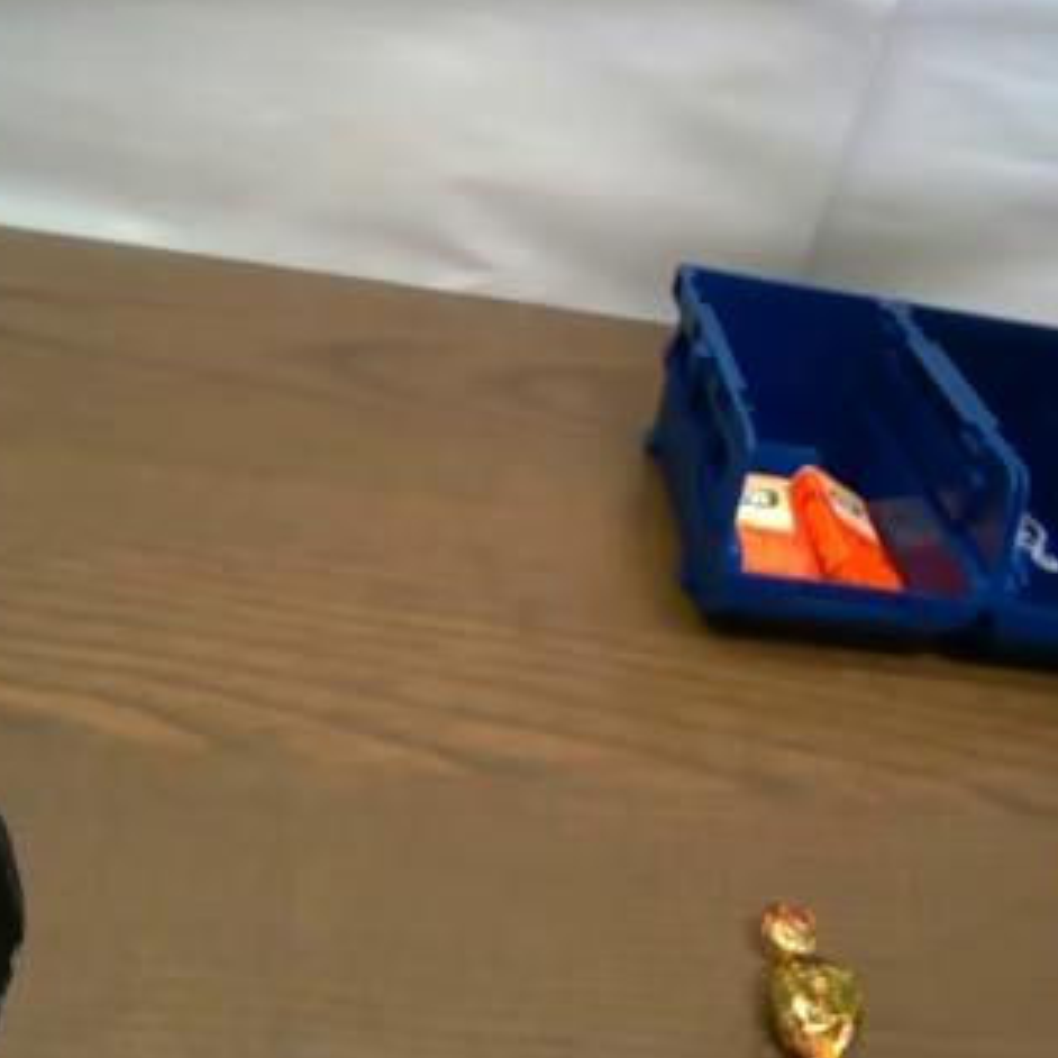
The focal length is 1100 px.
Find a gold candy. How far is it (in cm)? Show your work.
Location: (810, 985)
Edge pixels: (769, 997), (856, 988)
Span in the image = √((856 - 769)² + (997 - 988)²) = 87 px
Real span ≈ 2.2 cm
Distance from the camera = focal length × real span / span in the image = 1100 × 2.2 / 87 = 27.8 cm
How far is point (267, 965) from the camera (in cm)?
26.4
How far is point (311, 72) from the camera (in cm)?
54.7
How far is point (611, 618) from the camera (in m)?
0.399
